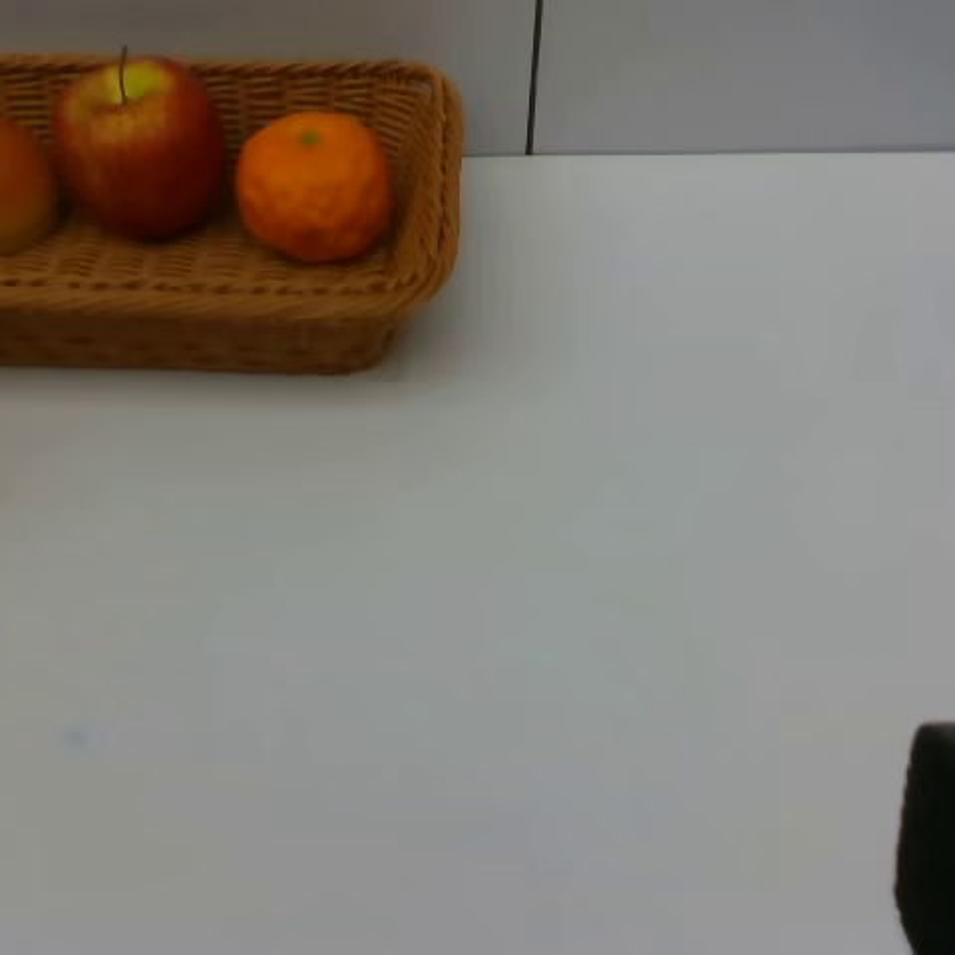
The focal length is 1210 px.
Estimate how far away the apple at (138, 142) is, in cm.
55.4
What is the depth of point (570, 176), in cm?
67.5
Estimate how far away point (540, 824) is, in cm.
41.5
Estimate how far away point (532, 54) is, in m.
0.645
